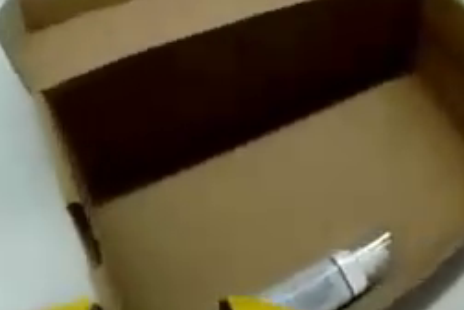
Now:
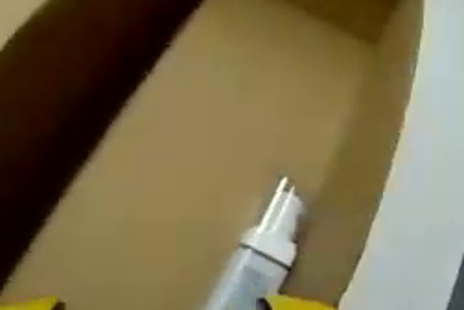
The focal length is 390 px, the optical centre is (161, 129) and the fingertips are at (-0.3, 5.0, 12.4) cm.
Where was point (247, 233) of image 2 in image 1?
[340, 253]
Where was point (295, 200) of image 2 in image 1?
[384, 251]
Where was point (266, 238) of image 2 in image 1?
[351, 266]
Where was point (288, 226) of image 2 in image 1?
[369, 265]
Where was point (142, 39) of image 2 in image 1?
[319, 87]
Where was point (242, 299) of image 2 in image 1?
[309, 297]
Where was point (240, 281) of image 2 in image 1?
[317, 284]
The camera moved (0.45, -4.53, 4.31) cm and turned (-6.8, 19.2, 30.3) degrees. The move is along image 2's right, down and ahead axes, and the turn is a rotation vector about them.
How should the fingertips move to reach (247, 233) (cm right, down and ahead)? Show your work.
In image 1: (340, 253)
Lens distortion: noticeable, but triangulation still works here
With the camera's turn undone = (340, 253) rotated by (6.8, -19.2, -30.3) degrees = (223, 133)
Parallax in y = 133 - 233 = -100 px
Pixels from centre = 133 - 129 = 4 px
Depth = (focal length * move down - pixels from centre * move ahead) / parallax = (390 * (-4.53) - 4 * 4.31) / (-100) = (-1766.7 - 17.24) / (-100) = -1783.94 / (-100) = 17.8 cm
Right of the camera ≈ 4.1 cm
Down from the camera ≈ 5.0 cm
From the fingertips = (right, down, depth) - fingertips = (4.1, 5.0, 17.8) - (-0.3, 5.0, 12.4) = (4.4, 0.0, 5.4) cm
Between the fingers? no
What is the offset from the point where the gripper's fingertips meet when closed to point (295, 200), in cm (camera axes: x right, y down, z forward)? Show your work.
In image 1: (384, 251)
Lens distortion: noticeable, but triangulation still works here
With the camera's turn undone = (384, 251) rotated by (6.8, -19.2, -30.3) degrees = (251, 112)
Parallax in y = 112 - 200 = -88 px
Pixels from centre = 112 - 129 = -17 px
Depth = (focal length * move down - pixels from centre * move ahead) / parallax = (390 * (-4.53) - (-17) * 4.31) / (-88) = (-1766.7 - (-73.27)) / (-88) = -1693.43 / (-88) = 19.2 cm
Right of the camera ≈ 7.0 cm
Down from the camera ≈ 3.7 cm
From the fingertips = (right, down, depth) - fingertips = (7.0, 3.7, 19.2) - (-0.3, 5.0, 12.4) = (7.3, -1.3, 6.8) cm
Between the fingers? no
